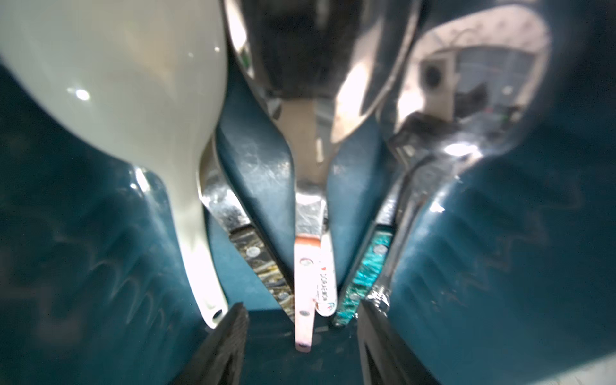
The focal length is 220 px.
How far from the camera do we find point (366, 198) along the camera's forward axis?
9.7cm

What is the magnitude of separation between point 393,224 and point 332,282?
0.047m

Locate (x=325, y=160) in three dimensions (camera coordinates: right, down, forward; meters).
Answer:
(0.007, -0.010, 0.076)

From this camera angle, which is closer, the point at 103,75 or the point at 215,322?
the point at 103,75

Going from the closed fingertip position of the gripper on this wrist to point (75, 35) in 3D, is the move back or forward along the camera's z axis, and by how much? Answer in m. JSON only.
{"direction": "back", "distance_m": 0.042}

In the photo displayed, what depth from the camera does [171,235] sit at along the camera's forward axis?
0.331 feet

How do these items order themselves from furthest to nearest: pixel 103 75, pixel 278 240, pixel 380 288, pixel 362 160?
pixel 380 288 > pixel 278 240 > pixel 362 160 > pixel 103 75

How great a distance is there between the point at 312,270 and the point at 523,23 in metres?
0.106

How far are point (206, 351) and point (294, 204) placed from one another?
0.056m

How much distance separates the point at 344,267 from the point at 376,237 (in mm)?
32

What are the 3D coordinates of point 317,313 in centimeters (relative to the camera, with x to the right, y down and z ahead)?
(0.8, 7.9, 14.8)

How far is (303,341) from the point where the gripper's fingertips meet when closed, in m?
0.068

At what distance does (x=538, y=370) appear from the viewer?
0.257ft

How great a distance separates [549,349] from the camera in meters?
0.075

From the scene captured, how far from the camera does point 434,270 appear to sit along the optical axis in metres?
0.120

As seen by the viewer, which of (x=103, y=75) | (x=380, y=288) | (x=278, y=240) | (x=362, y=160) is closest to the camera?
(x=103, y=75)

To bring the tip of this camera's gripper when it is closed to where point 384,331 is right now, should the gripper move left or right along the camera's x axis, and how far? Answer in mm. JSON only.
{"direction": "right", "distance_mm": 27}

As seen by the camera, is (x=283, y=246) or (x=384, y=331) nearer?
(x=384, y=331)

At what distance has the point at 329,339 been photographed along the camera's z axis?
156mm

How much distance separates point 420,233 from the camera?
118 mm

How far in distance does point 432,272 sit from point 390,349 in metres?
0.072

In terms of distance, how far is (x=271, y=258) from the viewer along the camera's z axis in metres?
0.103

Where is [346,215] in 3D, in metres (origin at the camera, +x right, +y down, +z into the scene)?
(0.019, 0.011, 0.103)

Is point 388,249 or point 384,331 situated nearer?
point 384,331

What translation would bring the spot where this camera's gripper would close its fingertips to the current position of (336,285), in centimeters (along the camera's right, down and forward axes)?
(1.9, 0.6, 4.1)

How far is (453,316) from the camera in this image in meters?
0.112

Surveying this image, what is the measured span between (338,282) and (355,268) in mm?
21
